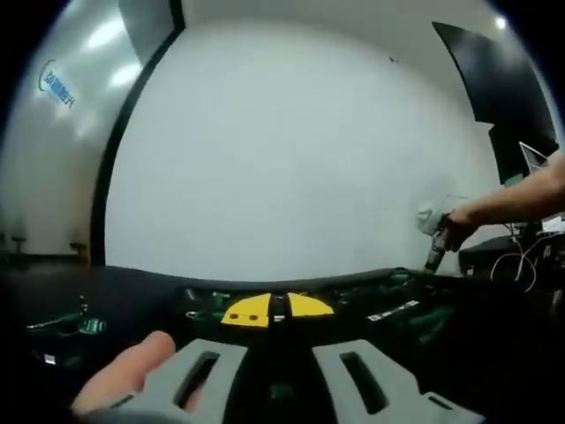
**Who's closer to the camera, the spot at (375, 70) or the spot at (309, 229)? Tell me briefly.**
The spot at (309, 229), it seems.

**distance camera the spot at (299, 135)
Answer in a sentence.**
The depth is 69.4 centimetres.

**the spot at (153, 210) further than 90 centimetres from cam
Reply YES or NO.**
NO

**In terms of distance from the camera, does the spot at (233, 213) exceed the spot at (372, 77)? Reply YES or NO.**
NO

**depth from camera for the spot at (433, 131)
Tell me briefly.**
Around 92.5 centimetres.

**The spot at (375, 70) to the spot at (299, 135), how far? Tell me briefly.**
Roughly 89.5 centimetres.

